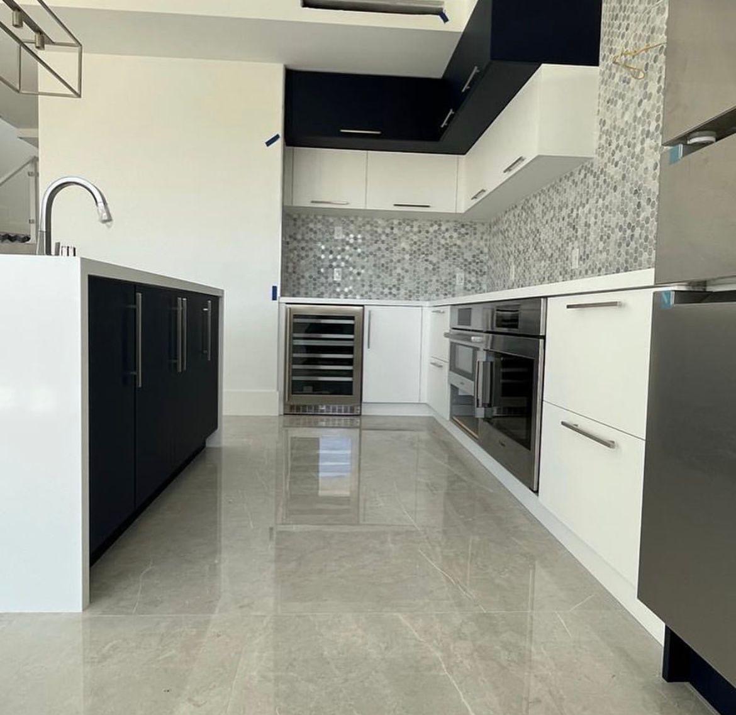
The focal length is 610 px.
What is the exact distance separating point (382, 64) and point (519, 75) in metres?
1.37

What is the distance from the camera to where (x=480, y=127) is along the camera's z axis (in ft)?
12.9

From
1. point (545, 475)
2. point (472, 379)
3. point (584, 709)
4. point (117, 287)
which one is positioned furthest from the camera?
point (472, 379)

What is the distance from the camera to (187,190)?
420cm

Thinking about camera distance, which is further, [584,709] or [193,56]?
[193,56]

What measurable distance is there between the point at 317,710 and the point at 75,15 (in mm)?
3961

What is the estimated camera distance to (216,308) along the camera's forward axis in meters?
3.23

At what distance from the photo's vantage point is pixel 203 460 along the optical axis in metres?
2.99

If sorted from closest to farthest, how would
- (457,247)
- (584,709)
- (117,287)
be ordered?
(584,709), (117,287), (457,247)

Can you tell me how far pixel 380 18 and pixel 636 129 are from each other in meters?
1.80

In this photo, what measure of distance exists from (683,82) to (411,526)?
1.54m

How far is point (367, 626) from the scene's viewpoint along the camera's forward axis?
1421 millimetres

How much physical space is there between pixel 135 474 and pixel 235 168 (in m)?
2.84

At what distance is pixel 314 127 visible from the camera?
427 cm

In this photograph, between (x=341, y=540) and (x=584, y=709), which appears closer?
(x=584, y=709)

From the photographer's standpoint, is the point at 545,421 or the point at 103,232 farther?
the point at 103,232

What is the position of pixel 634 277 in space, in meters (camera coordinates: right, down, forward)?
(0.62, -0.19, 1.42)

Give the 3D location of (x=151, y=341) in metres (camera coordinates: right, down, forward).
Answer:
(-0.73, -0.05, 2.05)

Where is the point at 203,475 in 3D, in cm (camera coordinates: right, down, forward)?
(-74, 53, 272)

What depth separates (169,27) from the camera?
3.67 metres

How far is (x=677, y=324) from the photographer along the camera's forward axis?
44.9 inches

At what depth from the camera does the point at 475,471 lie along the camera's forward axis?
114 inches

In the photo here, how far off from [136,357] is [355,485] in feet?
3.73
